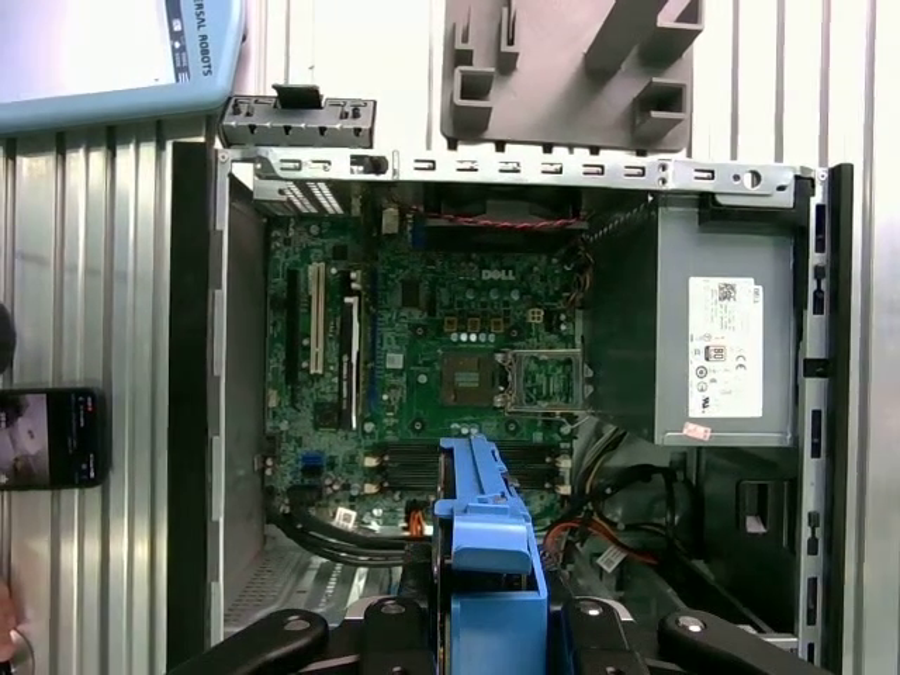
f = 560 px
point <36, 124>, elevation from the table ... 2.1 cm
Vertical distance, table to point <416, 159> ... 17.3 cm
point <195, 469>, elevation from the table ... 17.3 cm
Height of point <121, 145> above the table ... 0.0 cm
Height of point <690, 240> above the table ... 15.6 cm
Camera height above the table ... 45.9 cm
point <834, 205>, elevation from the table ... 16.9 cm
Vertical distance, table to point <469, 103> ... 4.4 cm
